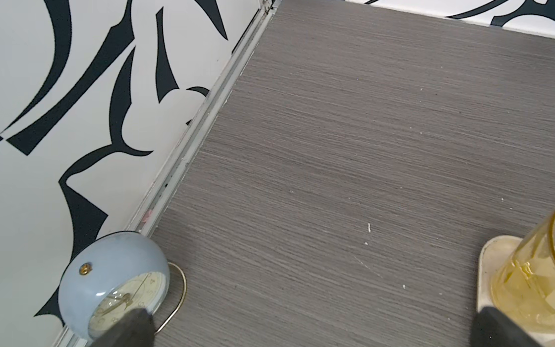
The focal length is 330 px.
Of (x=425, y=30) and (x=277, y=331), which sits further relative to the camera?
(x=425, y=30)

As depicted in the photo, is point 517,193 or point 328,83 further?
point 328,83

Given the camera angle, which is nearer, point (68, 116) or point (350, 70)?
point (68, 116)

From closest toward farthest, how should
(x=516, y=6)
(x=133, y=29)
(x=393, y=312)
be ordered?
(x=393, y=312) → (x=133, y=29) → (x=516, y=6)

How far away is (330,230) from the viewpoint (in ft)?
1.251

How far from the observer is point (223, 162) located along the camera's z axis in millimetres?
443

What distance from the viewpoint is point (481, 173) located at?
38.8cm

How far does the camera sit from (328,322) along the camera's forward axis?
340 mm

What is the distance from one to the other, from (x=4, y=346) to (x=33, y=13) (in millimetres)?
299

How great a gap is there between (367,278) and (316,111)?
8.64 inches

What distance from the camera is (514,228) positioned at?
1.162ft

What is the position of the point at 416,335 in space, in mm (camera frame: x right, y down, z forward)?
(136, 145, 325)

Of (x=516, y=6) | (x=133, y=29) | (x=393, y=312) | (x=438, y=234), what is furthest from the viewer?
(x=516, y=6)

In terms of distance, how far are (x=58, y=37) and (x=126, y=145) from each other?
5.67 inches

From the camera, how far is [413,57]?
1.609 ft

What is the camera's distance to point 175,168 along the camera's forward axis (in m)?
0.490

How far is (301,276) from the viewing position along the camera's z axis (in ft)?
1.194

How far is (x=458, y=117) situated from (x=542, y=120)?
10.8 cm

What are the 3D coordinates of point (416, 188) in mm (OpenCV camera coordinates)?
(168, 16, 390)

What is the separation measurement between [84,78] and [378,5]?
1.538 ft

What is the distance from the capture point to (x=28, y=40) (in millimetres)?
292

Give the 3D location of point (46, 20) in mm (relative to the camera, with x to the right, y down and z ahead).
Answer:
(-202, -127, 300)

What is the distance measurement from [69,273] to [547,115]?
56.6 cm
